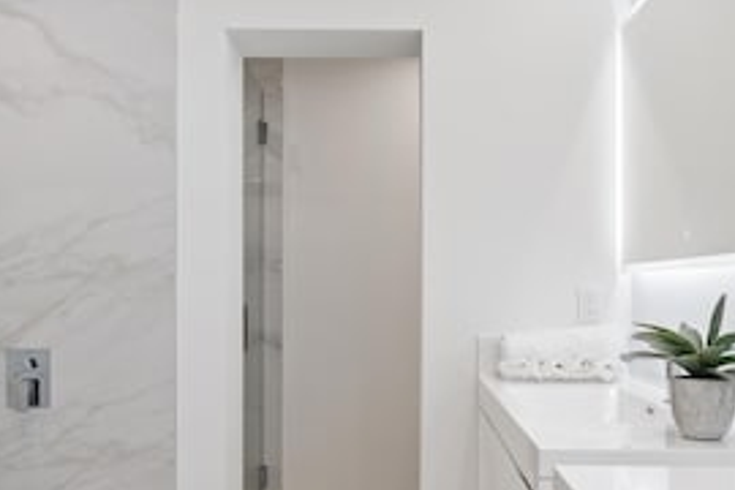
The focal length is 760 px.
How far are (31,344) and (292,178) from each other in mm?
1435

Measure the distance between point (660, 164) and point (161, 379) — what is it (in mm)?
1731

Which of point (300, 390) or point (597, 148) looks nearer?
point (597, 148)

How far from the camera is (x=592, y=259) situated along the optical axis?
2.53 m

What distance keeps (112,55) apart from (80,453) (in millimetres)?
1333

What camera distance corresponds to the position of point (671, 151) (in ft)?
6.87

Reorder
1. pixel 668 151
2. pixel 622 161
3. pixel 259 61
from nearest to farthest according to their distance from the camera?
pixel 668 151, pixel 622 161, pixel 259 61

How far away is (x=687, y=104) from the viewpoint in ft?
6.55

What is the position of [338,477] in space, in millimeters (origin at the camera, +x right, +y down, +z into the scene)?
(-128, 1104, 3528)

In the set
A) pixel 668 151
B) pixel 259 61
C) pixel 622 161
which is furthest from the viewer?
pixel 259 61

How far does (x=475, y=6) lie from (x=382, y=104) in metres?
1.06

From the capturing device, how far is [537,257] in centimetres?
253

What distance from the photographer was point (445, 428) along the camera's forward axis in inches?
97.9

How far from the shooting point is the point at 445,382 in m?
2.50

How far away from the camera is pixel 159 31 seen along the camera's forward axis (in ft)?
8.60

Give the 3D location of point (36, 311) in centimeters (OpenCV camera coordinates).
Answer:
(-110, 23, 260)

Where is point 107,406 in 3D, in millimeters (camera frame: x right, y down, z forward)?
(-865, 551, 2576)

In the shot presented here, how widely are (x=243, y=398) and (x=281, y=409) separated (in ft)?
2.30

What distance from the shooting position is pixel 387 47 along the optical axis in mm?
2761

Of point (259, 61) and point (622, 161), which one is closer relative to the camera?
point (622, 161)

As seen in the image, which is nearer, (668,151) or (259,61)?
(668,151)

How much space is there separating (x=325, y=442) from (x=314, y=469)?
14 centimetres

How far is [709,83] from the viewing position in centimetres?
187
